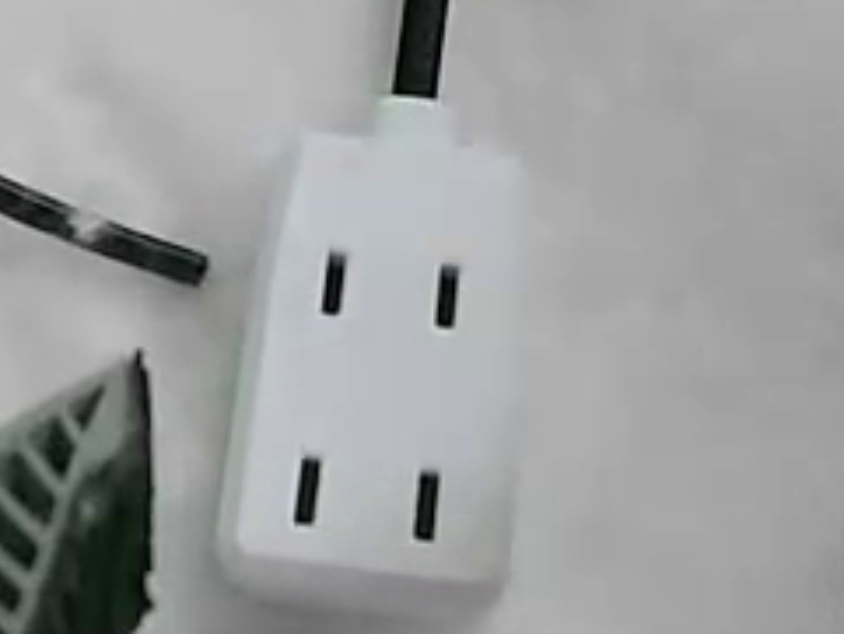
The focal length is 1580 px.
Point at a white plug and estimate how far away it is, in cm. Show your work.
Pixel: (376, 422)
Edges: (359, 606), (403, 100)
Span in the image = √((403 - 359)² + (606 - 100)²) = 508 px
Real span ≈ 5.7 cm
Distance from the camera = focal length · real span / span in the image = 1580 · 5.7 / 508 = 17.7 cm
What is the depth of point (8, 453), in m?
0.11
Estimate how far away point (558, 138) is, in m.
0.19
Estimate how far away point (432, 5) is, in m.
0.19
